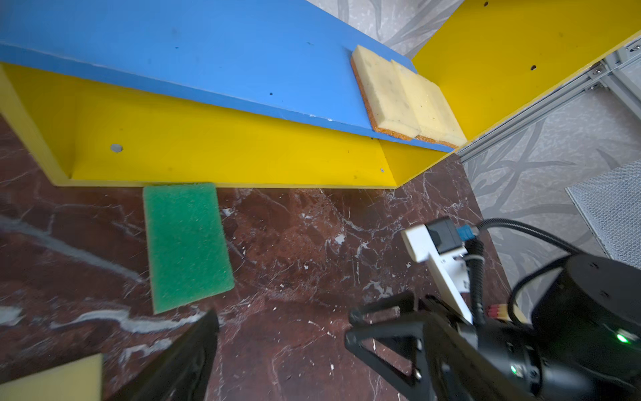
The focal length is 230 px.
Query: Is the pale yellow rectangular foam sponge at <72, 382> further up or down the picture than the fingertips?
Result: The pale yellow rectangular foam sponge at <72, 382> is further down in the picture.
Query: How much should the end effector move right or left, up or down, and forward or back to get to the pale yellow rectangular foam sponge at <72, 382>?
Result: That's 17.2 centimetres to the left, 9.0 centimetres down and 2.8 centimetres forward.
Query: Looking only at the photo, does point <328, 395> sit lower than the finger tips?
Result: Yes.
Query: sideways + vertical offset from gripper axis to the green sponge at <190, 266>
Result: The in-plane displacement from the gripper axis to the green sponge at <190, 266> amounts to 12.5 centimetres to the left and 6.7 centimetres down.
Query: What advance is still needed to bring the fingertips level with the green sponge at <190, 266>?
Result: 11.2 centimetres forward.
